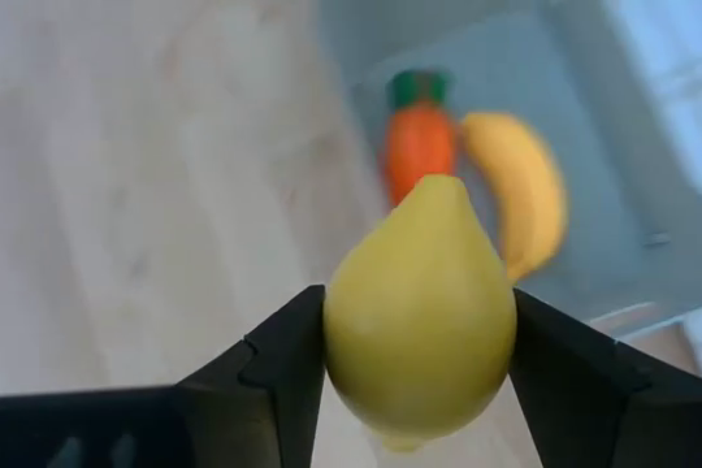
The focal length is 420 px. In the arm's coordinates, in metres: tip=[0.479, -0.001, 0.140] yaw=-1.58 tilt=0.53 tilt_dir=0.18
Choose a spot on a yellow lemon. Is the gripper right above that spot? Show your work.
Yellow lemon: pixel (419, 319)
Where the gripper would land: (424, 312)
Offset right in the picture ≈ 0.000 m
Offset up in the picture ≈ -0.002 m
Picture right, in the arm's axes = (cos(yaw), sin(yaw)) = (cos(-1.58), sin(-1.58)) = (-0.009, -1.000)
Picture up, in the arm's axes = (-sin(yaw), cos(yaw)) = (1.000, -0.009)
Move = offset right × picture right + offset up × picture up = 0.000 × (-0.009, -1.000) + (-0.002) × (1.000, -0.009) = (-0.002, 0.000) m
Goal = tip + move = (0.479, -0.001) + (-0.002, 0.000) = (0.477, -0.001) m
Length of the move = √((-0.002)² + 0.000²) = 0.002 m
Lined up (within 0.02 m)? 0.002 < 0.02, so yes
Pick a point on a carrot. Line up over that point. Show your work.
Carrot: pixel (419, 147)
Where the gripper would land: (424, 312)
Offset right in the picture ≈ -0.004 m
Offset up in the picture ≈ 0.083 m
Picture right, in the arm's axes = (cos(yaw), sin(yaw)) = (cos(-1.58), sin(-1.58)) = (-0.009, -1.000)
Picture up, in the arm's axes = (-sin(yaw), cos(yaw)) = (1.000, -0.009)
Move = offset right × picture right + offset up × picture up = -0.004 × (-0.009, -1.000) + 0.083 × (1.000, -0.009) = (0.083, 0.003) m
Goal = tip + move = (0.479, -0.001) + (0.083, 0.003) = (0.562, 0.002) m
Length of the move = √(0.083² + 0.003²) = 0.083 m
Lined up before moving (within 0.02 m)? 0.083 ≥ 0.02, so no
